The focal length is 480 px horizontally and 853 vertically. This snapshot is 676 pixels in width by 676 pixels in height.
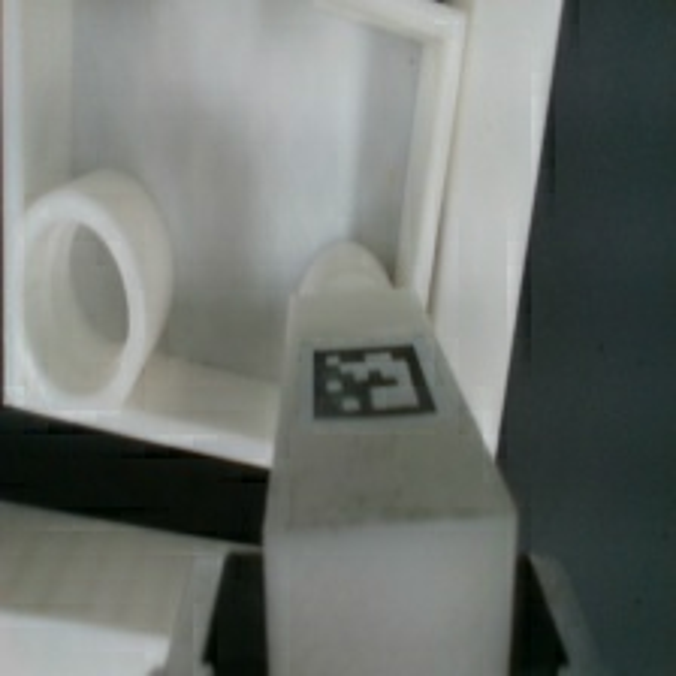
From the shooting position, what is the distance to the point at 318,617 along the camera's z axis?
0.06 m

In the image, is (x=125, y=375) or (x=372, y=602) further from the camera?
(x=125, y=375)

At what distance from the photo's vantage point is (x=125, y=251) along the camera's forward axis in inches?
4.54

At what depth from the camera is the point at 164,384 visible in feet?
0.45

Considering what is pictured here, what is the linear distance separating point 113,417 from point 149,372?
17mm

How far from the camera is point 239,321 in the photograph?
147mm

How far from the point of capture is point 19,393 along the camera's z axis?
0.12m

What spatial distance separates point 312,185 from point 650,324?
0.12 m

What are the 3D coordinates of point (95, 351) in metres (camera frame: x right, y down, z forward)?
(-0.070, 0.003, 0.136)

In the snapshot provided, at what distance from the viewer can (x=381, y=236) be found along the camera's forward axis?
0.15m

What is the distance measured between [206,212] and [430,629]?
0.338ft

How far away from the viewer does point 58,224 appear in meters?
0.12

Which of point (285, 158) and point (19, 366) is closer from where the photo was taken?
point (19, 366)

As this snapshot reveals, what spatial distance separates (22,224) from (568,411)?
6.44 inches

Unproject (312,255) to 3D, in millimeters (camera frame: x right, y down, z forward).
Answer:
(-9, -13, 145)

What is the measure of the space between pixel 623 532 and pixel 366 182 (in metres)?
0.12

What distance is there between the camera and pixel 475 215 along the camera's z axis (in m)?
0.12

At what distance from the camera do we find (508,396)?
160 millimetres

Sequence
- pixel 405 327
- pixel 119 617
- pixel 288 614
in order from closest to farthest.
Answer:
1. pixel 288 614
2. pixel 405 327
3. pixel 119 617

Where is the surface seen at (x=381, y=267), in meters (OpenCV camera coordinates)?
(0.012, -0.011, 0.143)

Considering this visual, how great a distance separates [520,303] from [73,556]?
14.6cm

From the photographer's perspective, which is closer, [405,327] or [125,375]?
[405,327]

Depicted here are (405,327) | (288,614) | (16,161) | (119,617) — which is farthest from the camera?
(119,617)
